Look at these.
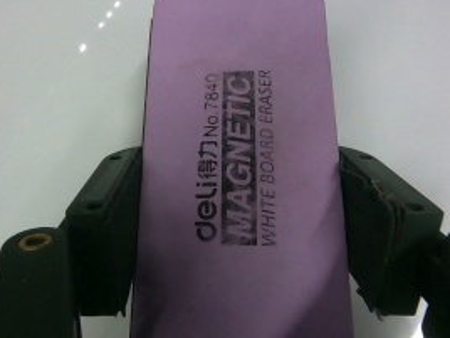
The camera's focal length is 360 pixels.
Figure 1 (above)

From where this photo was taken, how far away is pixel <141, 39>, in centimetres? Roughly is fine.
Its depth is about 14 centimeters.
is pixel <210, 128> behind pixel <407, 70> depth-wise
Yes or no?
No.
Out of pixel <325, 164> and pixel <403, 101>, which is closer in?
That would be pixel <325, 164>.
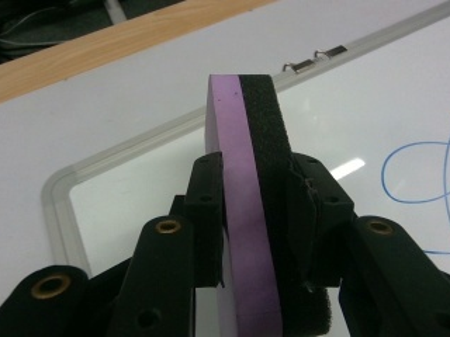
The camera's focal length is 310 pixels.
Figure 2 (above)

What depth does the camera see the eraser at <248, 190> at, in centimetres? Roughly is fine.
Roughly 10 centimeters from the viewpoint.
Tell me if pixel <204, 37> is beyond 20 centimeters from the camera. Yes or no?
Yes.
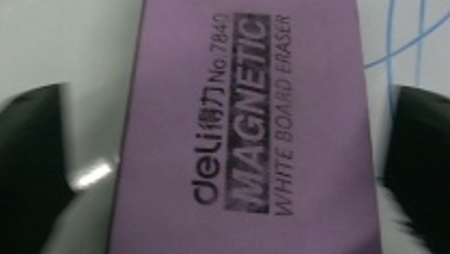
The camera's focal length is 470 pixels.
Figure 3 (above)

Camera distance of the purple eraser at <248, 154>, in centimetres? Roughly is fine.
Its depth is about 8 centimeters.
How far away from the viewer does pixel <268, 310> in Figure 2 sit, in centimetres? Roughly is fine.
It's 8 centimeters away.
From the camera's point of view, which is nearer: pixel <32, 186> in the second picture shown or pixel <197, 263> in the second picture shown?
The closer one is pixel <197, 263> in the second picture shown.
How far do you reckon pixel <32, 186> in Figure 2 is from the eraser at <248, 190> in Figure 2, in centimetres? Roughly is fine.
About 19 centimeters.
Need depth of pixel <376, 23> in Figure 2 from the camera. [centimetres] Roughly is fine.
The depth is 29 centimeters.
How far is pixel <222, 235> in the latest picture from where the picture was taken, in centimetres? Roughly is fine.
Approximately 8 centimeters.
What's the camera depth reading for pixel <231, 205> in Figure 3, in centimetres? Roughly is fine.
About 8 centimeters from the camera.
